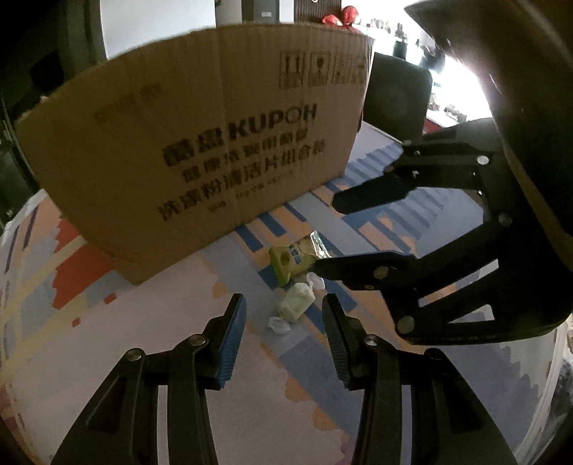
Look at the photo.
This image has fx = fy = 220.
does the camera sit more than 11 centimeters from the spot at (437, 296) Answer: Yes.
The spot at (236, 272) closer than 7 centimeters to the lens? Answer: No.
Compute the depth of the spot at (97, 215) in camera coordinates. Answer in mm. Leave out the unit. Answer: 87
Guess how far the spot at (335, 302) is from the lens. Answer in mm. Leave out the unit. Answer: 104
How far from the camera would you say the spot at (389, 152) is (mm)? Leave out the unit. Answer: 262
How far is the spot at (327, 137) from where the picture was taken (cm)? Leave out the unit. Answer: 16.0
